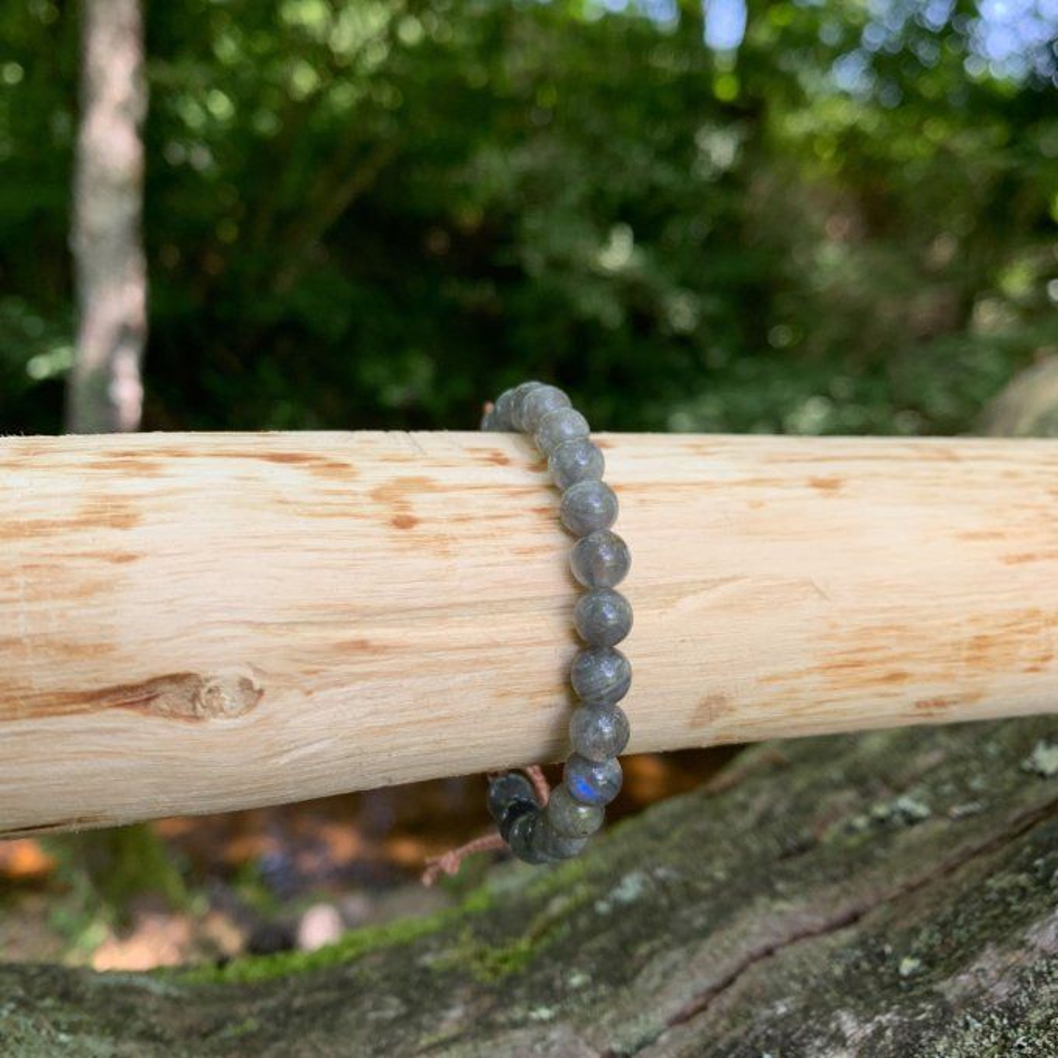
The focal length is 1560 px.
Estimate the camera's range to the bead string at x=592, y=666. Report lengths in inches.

It's roughly 8.4 in from the lens.

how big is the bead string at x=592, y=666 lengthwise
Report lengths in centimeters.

Somewhere around 6.4 cm.

